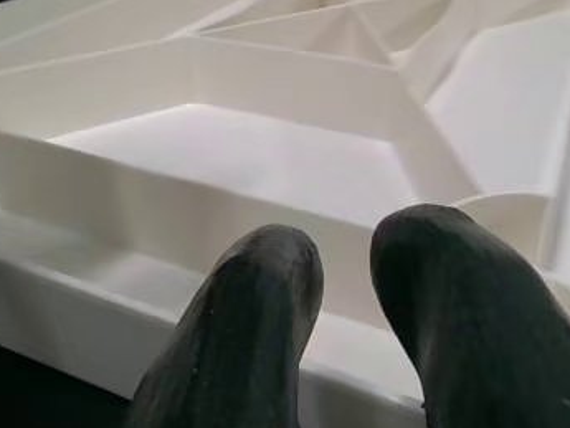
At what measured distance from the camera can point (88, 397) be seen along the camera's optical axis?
152 millimetres

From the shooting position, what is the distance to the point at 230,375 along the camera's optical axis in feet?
0.212

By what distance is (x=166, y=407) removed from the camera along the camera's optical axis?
0.064 metres

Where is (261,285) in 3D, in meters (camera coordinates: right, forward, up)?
(-0.003, 0.076, -0.008)

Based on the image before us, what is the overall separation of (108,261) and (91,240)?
0.036ft

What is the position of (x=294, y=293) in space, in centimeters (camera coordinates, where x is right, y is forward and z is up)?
(0.1, 8.0, -0.9)

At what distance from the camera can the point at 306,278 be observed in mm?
87

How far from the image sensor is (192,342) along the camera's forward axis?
7.0 cm

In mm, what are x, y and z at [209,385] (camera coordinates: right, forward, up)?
(-7, 64, -16)

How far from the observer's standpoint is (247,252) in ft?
0.279

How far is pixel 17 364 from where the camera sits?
0.526ft

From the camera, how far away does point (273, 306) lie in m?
0.074

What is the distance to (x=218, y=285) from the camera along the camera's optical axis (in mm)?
78
